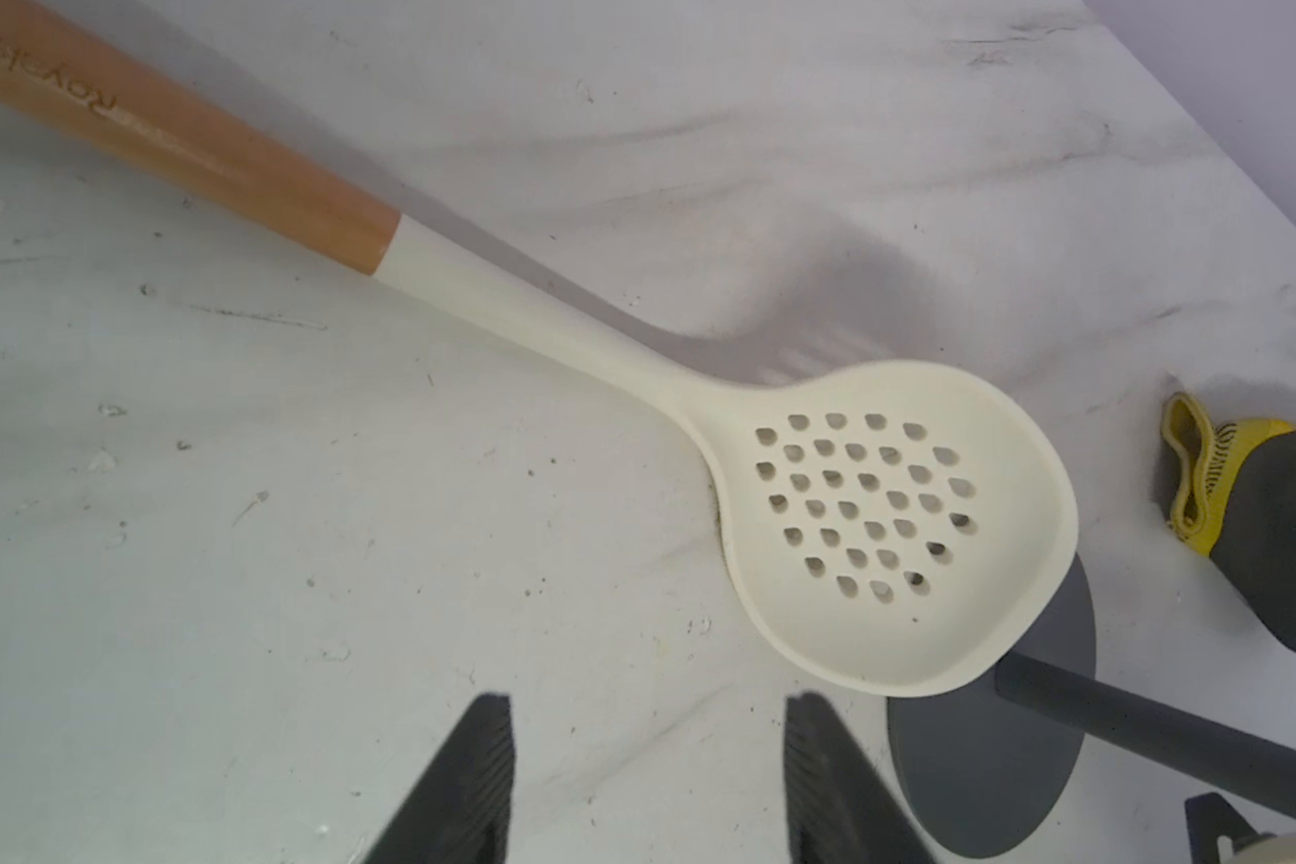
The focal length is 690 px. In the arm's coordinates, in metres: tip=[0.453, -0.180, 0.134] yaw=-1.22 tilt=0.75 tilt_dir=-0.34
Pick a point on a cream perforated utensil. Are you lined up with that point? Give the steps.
Cream perforated utensil: at (895, 499)
Going straight down, the gripper lands at: (452, 570)
Gap right in the image: about 0.142 m
Gap up in the image: about 0.012 m
Image right, in the arm's axes = (cos(yaw), sin(yaw)) = (cos(-1.22), sin(-1.22)) = (0.344, -0.939)
Image up, in the arm's axes = (-sin(yaw), cos(yaw)) = (0.939, 0.344)
Move = gap right * image right + gap up * image up = 0.142 * (0.344, -0.939) + 0.012 * (0.939, 0.344) = (0.060, -0.129) m
Goal = tip + move = (0.453, -0.180) + (0.060, -0.129) = (0.513, -0.309) m
Distance to move = sqrt(0.060^2 + (-0.129)^2) = 0.142 m
Lined up (within 0.02 m)? 0.142 >= 0.02, so no
